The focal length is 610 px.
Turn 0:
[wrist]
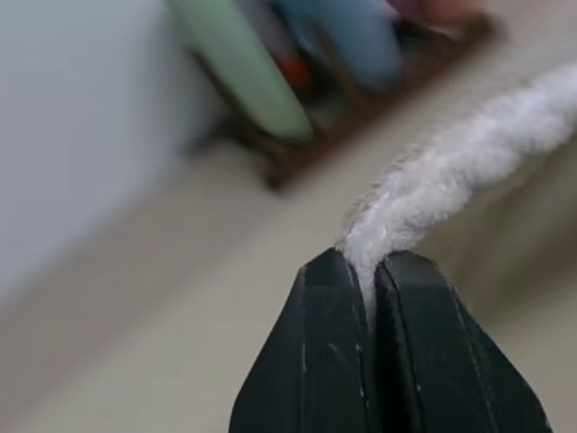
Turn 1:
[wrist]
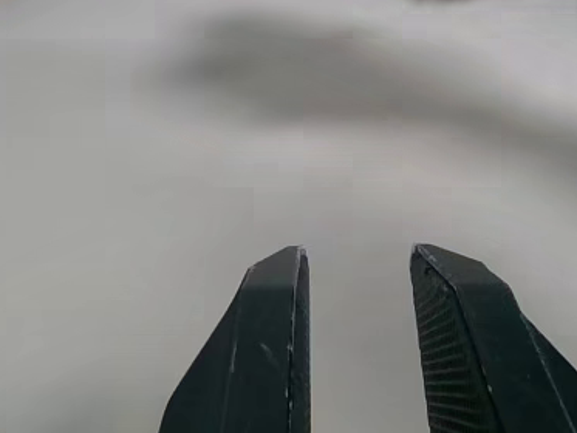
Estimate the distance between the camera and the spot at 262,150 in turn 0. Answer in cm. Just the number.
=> 45.6
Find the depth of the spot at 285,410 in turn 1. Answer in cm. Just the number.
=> 6.3
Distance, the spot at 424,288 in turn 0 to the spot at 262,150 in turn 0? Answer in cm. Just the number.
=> 38.4
